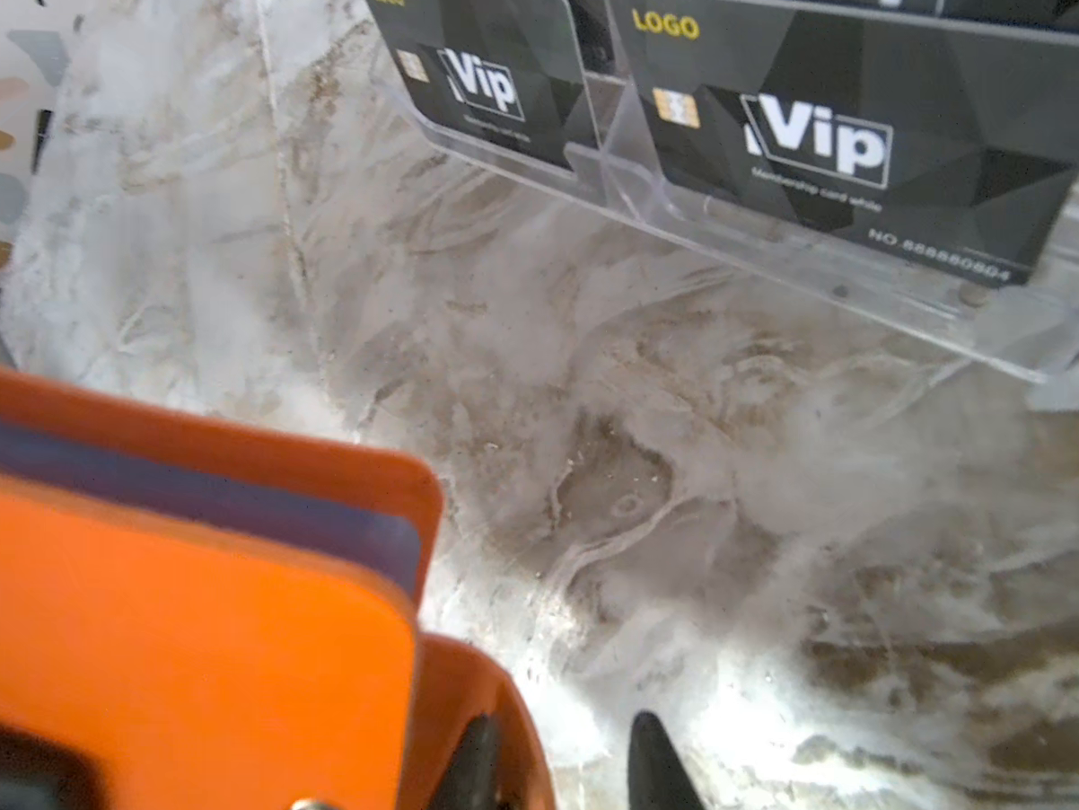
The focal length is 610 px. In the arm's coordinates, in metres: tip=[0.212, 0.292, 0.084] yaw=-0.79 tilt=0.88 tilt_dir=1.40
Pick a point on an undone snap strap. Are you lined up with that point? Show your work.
Undone snap strap: at (521, 766)
Spot straight below the gripper: (711, 675)
Gap right in the image ≈ -0.008 m
Gap up in the image ≈ -0.004 m
Image right, in the arm's axes = (cos(yaw), sin(yaw)) = (cos(-0.79), sin(-0.79)) = (0.704, -0.710)
Image up, in the arm's axes = (-sin(yaw), cos(yaw)) = (0.710, 0.704)
Move = gap right × image right + gap up × image up = -0.008 × (0.704, -0.710) + (-0.004) × (0.710, 0.704) = (-0.008, 0.003) m
Target = tip + move = (0.212, 0.292) + (-0.008, 0.003) = (0.204, 0.295) m
Length of the move = √((-0.008)² + 0.003²) = 0.009 m
Lined up (within 0.02 m)? 0.009 < 0.02, so yes
